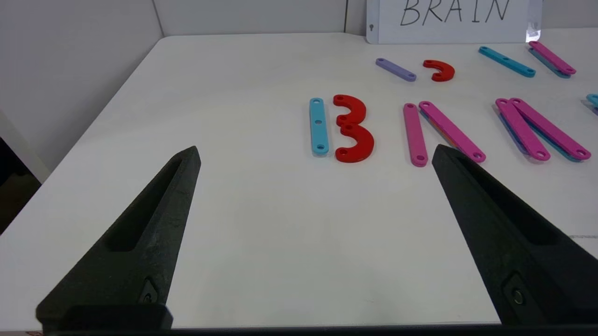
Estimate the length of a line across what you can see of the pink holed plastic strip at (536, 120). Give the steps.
True size ≈ 11.6 cm
Endpoints: (509, 99), (587, 159)
Apparent size = √((587 − 509)² + (159 − 99)²) = 98 px
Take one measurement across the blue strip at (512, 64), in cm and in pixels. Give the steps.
True size ≈ 10.5 cm
Endpoints: (479, 48), (534, 75)
Apparent size = √((534 − 479)² + (75 − 48)²) = 61 px
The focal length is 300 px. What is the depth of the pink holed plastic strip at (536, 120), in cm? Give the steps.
Depth = focal length × true size ÷ apparent size = 300 × 11.6 ÷ 98 = 35.5 cm
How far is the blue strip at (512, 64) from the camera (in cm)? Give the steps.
Depth = focal length × true size ÷ apparent size = 300 × 10.5 ÷ 61 = 51.6 cm
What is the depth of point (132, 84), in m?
0.500
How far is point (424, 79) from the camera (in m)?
0.473
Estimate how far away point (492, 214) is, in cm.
8.4
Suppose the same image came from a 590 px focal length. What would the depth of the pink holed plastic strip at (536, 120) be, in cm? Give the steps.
Depth = focal length × true size ÷ apparent size = 590 × 11.6 ÷ 98 = 69.8 cm
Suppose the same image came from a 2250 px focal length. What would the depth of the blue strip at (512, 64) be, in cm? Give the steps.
Depth = focal length × true size ÷ apparent size = 2250 × 10.5 ÷ 61 = 387.3 cm
